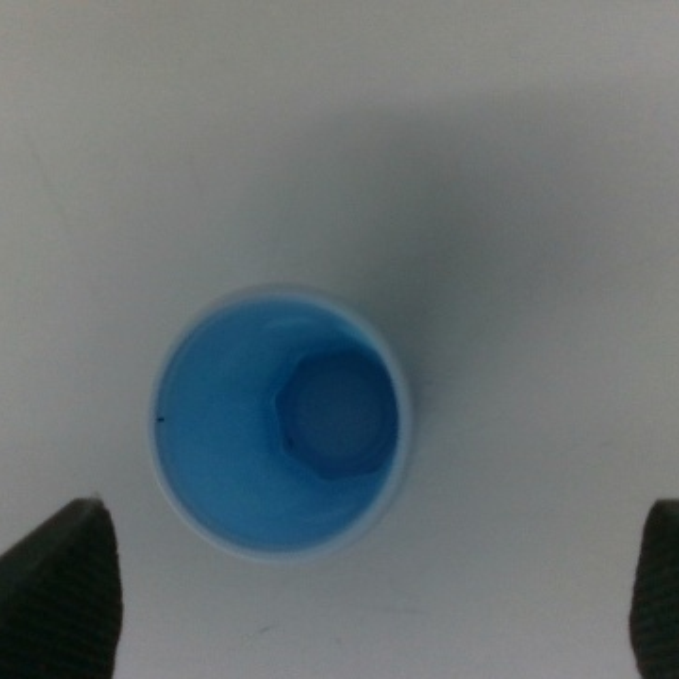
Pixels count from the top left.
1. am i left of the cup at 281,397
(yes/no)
No.
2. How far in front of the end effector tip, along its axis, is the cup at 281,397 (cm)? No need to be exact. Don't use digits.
Seventeen centimetres.
